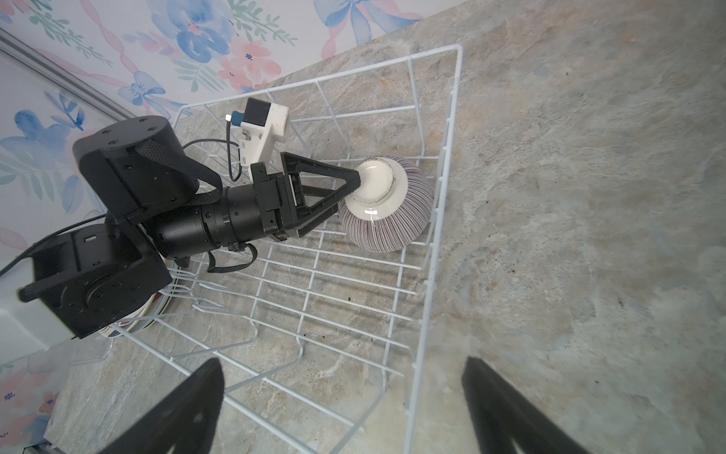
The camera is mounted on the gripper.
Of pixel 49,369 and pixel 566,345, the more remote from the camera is pixel 49,369.
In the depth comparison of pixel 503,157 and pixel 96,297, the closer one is pixel 96,297.
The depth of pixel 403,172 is 0.267 m.
